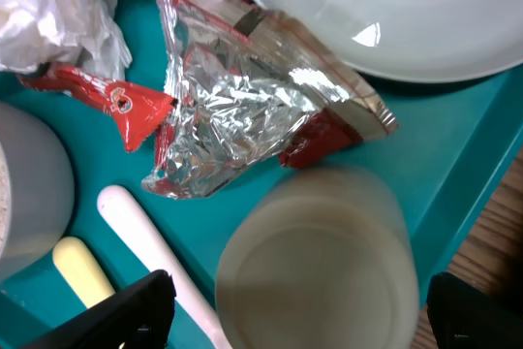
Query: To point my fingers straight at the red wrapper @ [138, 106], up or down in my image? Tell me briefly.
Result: Up.
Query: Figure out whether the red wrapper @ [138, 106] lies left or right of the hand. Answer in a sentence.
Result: For the red wrapper @ [138, 106], it's left.
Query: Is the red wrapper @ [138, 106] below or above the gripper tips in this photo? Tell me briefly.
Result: The red wrapper @ [138, 106] appears above the gripper tips in the photo.
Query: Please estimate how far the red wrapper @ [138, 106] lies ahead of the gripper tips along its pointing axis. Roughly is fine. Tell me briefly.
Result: 9 cm or so.
